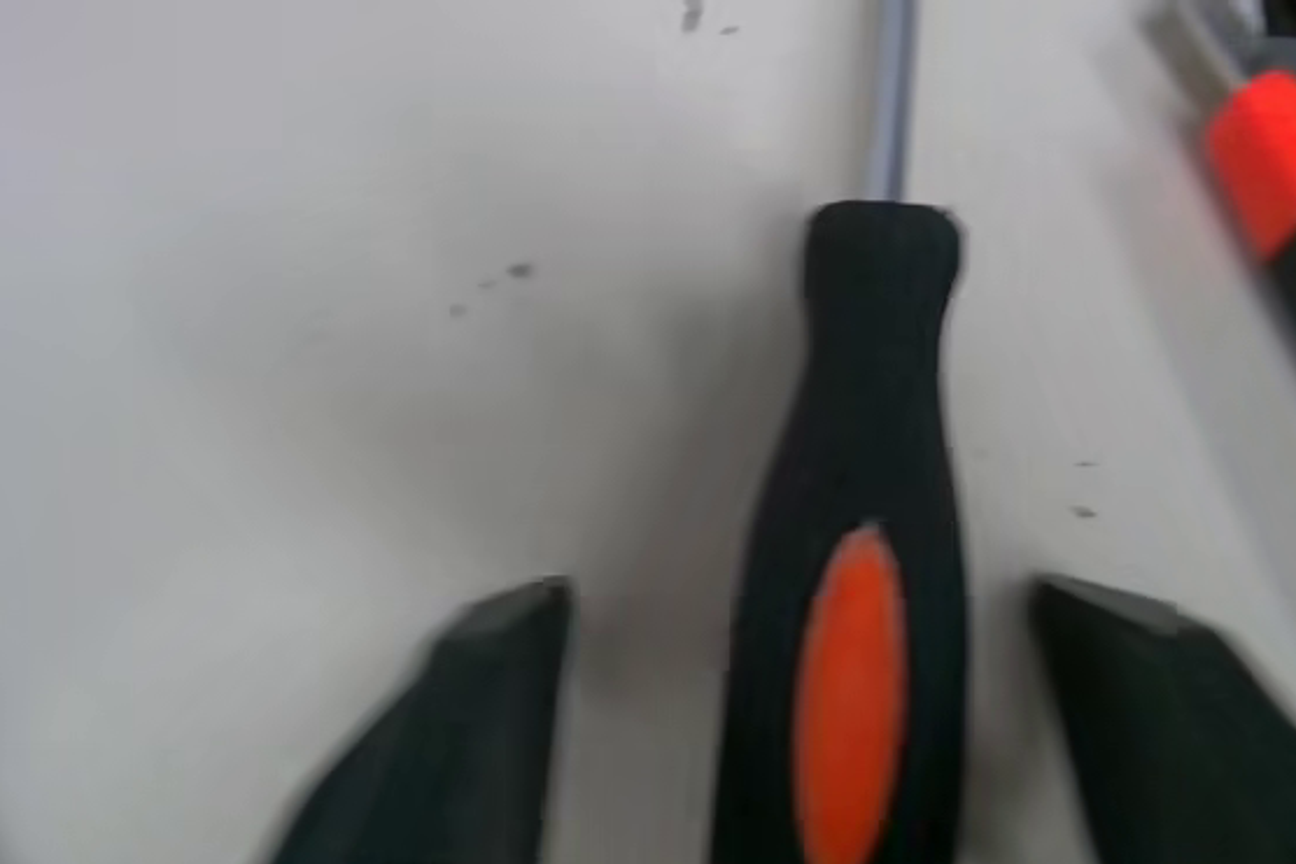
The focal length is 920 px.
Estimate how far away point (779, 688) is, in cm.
8.5
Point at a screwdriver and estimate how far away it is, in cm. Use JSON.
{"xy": [840, 676], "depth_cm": 8.3}
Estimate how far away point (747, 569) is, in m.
0.092
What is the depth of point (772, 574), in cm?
8.9
